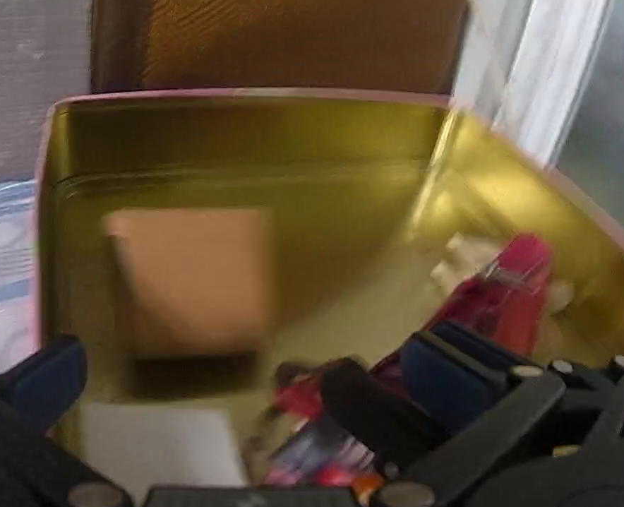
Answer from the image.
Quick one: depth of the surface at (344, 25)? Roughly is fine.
14 inches

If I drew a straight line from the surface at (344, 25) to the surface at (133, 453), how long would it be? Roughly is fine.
13 inches

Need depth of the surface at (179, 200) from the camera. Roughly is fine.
12 inches

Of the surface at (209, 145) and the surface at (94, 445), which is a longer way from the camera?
The surface at (209, 145)

